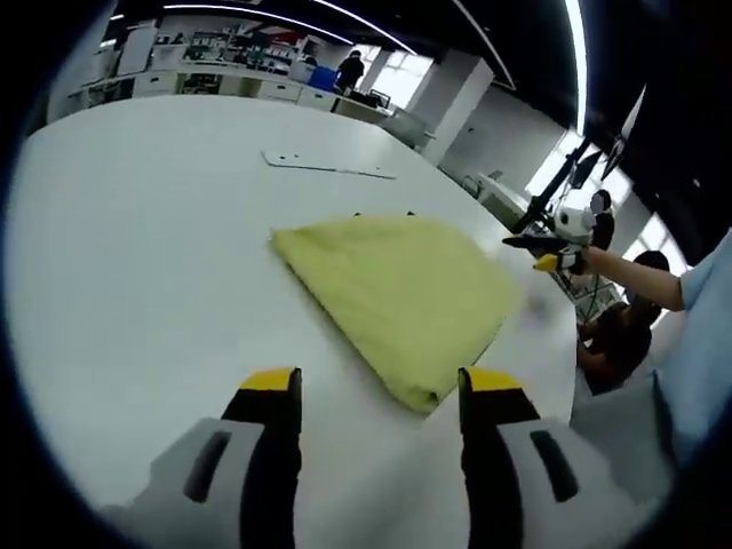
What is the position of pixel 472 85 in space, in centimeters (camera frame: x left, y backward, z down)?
(-165.3, -304.3, -318.8)

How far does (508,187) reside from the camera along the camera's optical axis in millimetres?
3993

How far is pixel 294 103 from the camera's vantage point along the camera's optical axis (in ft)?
5.634

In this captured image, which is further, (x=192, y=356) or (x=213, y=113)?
(x=213, y=113)

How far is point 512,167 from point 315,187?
4.806 metres

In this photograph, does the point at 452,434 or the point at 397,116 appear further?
the point at 397,116

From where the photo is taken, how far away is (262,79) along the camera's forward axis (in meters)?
1.392

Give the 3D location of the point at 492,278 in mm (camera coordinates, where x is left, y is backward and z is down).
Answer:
(-196, -381, 17)

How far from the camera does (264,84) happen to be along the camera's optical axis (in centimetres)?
140.7

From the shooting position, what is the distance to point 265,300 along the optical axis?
167mm

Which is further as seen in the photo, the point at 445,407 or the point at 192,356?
the point at 445,407

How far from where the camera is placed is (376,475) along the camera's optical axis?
109mm

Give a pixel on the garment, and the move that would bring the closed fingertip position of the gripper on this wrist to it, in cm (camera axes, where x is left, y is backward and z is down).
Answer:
[395,292], offset (-1.9, -11.1, -2.7)

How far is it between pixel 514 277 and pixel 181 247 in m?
0.544

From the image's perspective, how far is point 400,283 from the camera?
24.9 cm

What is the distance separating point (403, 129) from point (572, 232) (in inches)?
104.29

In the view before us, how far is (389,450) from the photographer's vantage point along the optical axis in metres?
0.126

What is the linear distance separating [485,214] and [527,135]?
14.588ft
